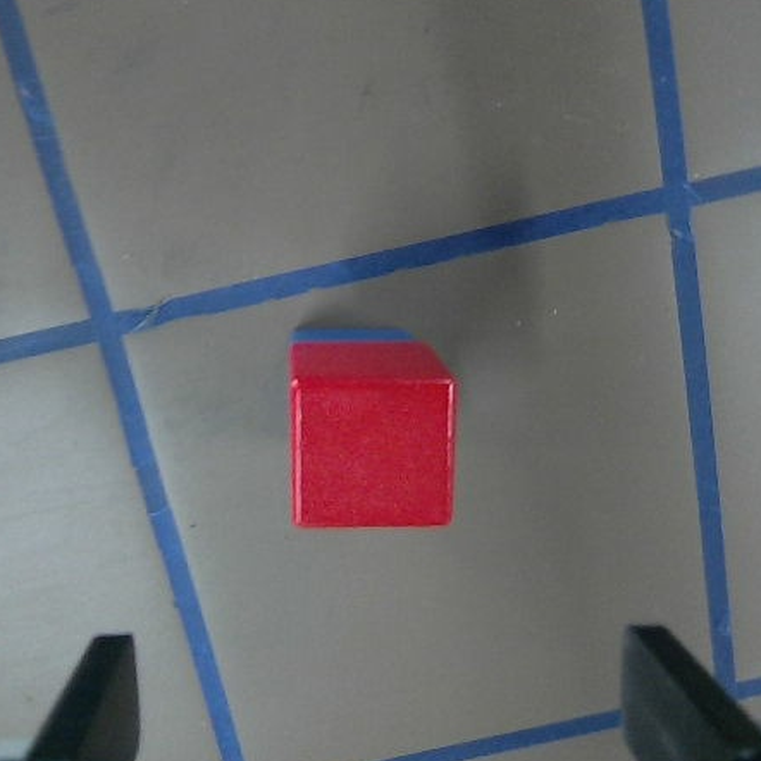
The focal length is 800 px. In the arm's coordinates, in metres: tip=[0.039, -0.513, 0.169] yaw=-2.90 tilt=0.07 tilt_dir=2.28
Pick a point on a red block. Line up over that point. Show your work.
Red block: pixel (374, 410)
Spot straight below the gripper: (344, 497)
Error right in the image ≈ 0.009 m
Error up in the image ≈ 0.028 m
Image right, in the arm's axes = (cos(yaw), sin(yaw)) = (cos(-2.90), sin(-2.90)) = (-0.971, -0.239)
Image up, in the arm's axes = (-sin(yaw), cos(yaw)) = (0.239, -0.971)
Move = error right × image right + error up × image up = 0.009 × (-0.971, -0.239) + 0.028 × (0.239, -0.971) = (-0.002, -0.029) m
Target = tip + move = (0.039, -0.513) + (-0.002, -0.029) = (0.037, -0.542) m
Length of the move = √((-0.002)² + (-0.029)²) = 0.029 m
Already lined up (within 0.02 m)? 0.029 ≥ 0.02, so no
